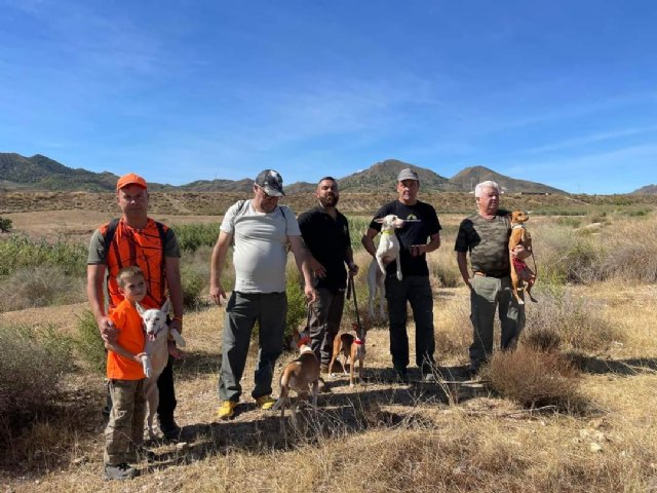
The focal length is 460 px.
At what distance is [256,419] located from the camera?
4332mm

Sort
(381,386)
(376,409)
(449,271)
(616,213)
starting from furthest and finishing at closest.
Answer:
1. (616,213)
2. (449,271)
3. (381,386)
4. (376,409)

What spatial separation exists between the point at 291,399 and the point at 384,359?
2.00m

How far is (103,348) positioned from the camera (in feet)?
18.7

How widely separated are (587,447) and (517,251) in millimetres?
1868

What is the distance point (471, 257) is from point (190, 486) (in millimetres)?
3492

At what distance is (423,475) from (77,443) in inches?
110

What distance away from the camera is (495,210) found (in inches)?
195

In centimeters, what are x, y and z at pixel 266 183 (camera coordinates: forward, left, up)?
(412, 55, 56)

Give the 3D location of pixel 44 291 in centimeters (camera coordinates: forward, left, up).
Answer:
(1116, 687, -108)

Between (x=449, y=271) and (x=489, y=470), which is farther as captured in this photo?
(x=449, y=271)

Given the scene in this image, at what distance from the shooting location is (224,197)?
7994 cm

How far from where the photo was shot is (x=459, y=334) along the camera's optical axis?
6555 mm

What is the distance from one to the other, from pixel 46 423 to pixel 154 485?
4.65ft

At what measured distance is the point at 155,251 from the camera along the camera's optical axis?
3.55m

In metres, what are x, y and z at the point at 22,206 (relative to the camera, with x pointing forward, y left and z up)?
(56.50, 37.58, 4.85)

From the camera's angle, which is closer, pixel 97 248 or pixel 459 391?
pixel 97 248

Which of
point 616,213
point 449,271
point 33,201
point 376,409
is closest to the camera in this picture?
point 376,409

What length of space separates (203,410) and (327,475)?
189 centimetres

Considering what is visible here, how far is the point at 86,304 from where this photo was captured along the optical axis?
31.8ft

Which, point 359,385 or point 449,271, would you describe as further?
point 449,271

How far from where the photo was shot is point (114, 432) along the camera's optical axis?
3.26 metres

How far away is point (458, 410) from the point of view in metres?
4.10
